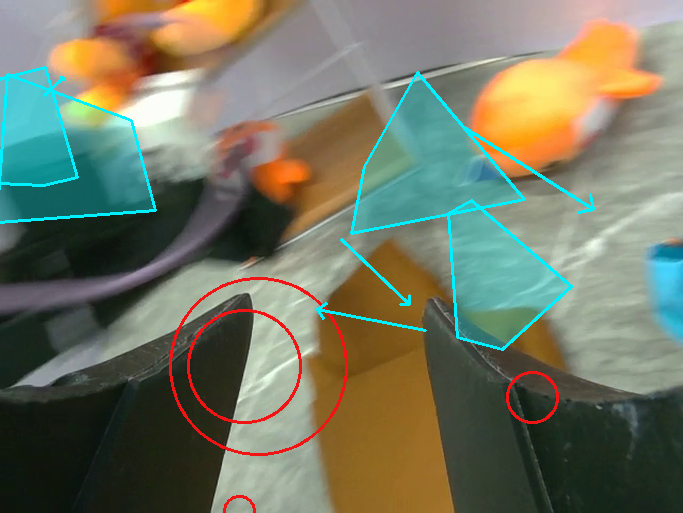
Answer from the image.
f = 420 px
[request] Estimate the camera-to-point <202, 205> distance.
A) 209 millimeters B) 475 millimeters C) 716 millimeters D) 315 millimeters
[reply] D
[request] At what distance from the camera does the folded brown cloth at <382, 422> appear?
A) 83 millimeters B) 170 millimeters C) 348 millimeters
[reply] C
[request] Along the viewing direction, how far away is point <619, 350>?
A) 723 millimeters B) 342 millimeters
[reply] B
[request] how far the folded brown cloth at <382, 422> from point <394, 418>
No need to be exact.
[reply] 12 millimeters
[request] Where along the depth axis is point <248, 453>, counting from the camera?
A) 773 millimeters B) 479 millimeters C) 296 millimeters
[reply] B
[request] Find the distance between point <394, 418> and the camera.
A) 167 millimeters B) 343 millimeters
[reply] B
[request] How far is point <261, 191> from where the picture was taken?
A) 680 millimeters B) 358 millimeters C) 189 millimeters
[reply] B
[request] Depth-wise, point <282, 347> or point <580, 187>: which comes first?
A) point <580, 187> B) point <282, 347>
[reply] A
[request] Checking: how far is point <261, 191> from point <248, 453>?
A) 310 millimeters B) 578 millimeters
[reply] A
